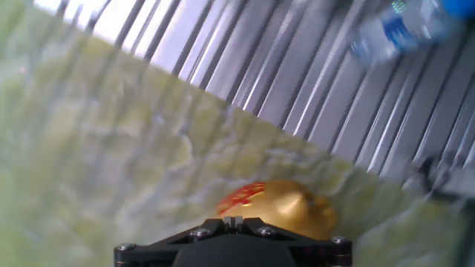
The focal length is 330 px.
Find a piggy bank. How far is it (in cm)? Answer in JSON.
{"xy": [277, 200], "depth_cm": 36.3}
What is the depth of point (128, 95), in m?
0.430
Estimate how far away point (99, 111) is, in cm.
42.4
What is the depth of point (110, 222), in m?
0.428
